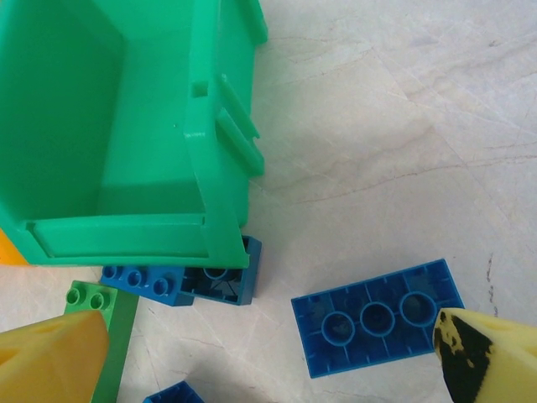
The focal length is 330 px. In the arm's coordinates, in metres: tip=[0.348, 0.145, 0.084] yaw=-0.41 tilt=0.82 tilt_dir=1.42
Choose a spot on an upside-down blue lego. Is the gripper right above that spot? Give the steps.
Upside-down blue lego: at (377, 319)
Where the gripper would land: (300, 322)
Gap right in the image ≈ 0.031 m
Gap up in the image ≈ 0.001 m
Image right, in the arm's axes = (cos(yaw), sin(yaw)) = (cos(-0.41), sin(-0.41)) = (0.917, -0.399)
Image up, in the arm's axes = (-sin(yaw), cos(yaw)) = (0.399, 0.917)
Move = gap right × image right + gap up × image up = 0.031 × (0.917, -0.399) + 0.001 × (0.399, 0.917) = (0.029, -0.011) m
Target = tip + move = (0.348, 0.145) + (0.029, -0.011) = (0.377, 0.134) m
Length of the move = √(0.029² + (-0.011)²) = 0.031 m
Lined up (within 0.02 m)? 0.031 ≥ 0.02, so no
